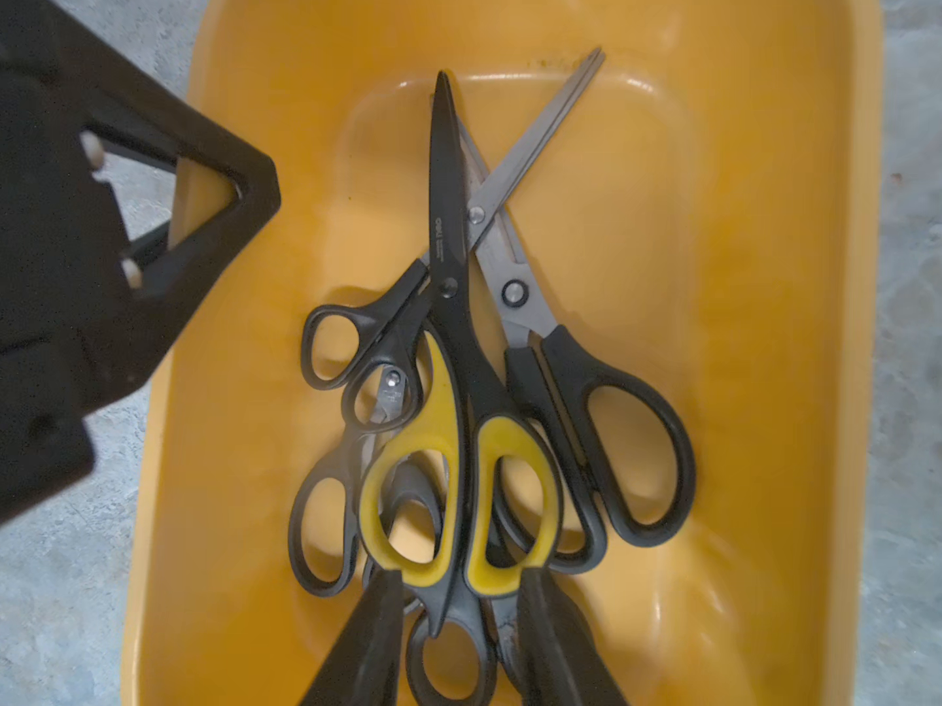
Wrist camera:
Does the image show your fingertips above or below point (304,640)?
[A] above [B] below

A

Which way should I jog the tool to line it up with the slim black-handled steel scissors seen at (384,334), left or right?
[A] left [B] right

A

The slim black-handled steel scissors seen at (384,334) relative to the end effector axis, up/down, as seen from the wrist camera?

up 15 mm

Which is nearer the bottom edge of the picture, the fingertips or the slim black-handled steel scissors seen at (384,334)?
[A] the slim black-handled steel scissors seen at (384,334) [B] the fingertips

B

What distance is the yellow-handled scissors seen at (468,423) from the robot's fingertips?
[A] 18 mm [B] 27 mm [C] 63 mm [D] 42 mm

C

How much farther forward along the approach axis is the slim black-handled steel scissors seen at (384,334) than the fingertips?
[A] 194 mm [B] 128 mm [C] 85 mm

C

